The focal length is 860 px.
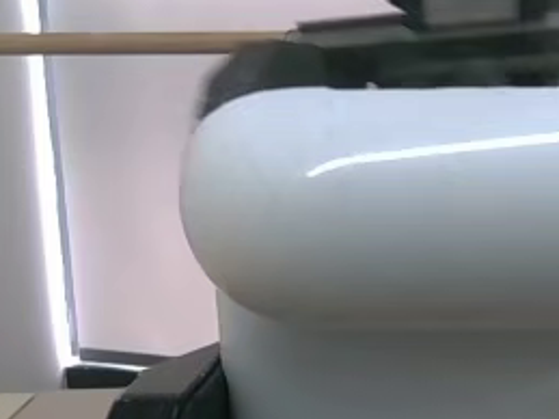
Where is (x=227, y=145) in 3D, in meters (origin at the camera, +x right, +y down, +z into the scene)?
(-0.004, -0.005, 0.078)

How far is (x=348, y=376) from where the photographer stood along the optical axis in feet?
0.278

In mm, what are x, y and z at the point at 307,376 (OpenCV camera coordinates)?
(3, 17, 86)

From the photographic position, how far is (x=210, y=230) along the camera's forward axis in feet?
0.255

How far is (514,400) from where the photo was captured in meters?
0.083

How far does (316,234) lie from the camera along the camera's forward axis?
7.3 cm

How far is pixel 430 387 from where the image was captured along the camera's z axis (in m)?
0.084

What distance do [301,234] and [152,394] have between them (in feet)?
0.081

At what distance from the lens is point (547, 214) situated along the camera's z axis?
2.74 inches

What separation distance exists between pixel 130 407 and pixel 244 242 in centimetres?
2.1

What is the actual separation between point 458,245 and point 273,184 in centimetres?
1.7

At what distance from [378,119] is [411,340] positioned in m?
0.022

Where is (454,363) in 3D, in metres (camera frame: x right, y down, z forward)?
(0.017, 0.015, 0.083)

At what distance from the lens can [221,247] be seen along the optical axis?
77mm

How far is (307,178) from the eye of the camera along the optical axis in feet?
0.241

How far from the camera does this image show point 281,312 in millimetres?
78
